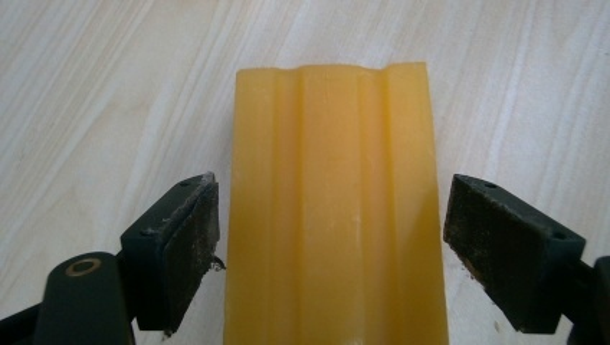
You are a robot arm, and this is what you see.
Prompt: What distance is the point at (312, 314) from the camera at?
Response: Close to 101 mm.

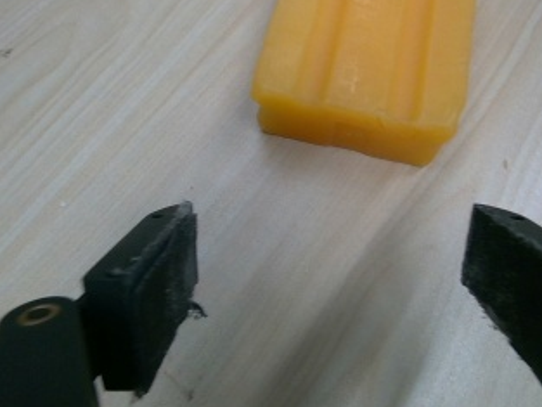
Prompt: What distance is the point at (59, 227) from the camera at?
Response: Close to 149 mm.

